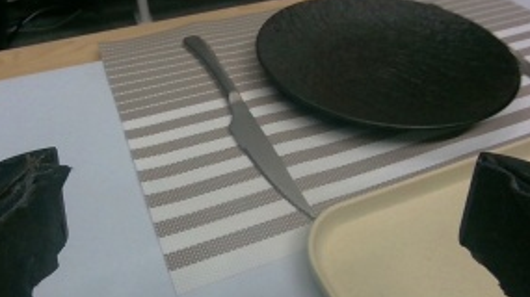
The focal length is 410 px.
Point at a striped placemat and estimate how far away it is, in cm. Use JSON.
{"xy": [229, 227], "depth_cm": 23.8}
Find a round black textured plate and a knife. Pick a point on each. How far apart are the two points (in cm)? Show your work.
Round black textured plate: pixel (380, 60), depth ≈ 35.0 cm
Knife: pixel (253, 143), depth ≈ 28.7 cm
Offset in the image plane ≈ 13.6 cm
Depth offset = 35.0 - 28.7 = 6.3 cm
Straight-line distance = √(offset in the image plane² + depth offset²) = √(13.6² + 6.3²) = 15.0 cm
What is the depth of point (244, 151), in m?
0.28
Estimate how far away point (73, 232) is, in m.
0.24
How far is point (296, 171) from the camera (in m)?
0.27
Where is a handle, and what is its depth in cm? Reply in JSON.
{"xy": [196, 43], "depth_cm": 38.5}
